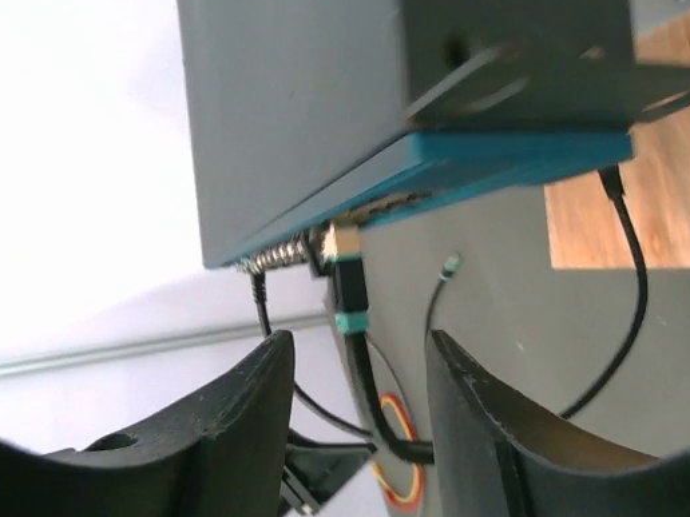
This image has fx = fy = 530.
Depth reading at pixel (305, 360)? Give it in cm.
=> 123.6
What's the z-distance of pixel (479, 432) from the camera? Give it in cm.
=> 7.8
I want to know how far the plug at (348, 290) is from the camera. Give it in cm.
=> 15.0
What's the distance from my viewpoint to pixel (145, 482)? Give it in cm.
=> 4.9
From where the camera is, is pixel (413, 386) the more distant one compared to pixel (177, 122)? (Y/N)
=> Y.
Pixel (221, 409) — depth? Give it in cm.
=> 8.9
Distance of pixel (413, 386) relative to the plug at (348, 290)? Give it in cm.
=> 71.1
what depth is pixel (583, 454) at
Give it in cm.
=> 6.5
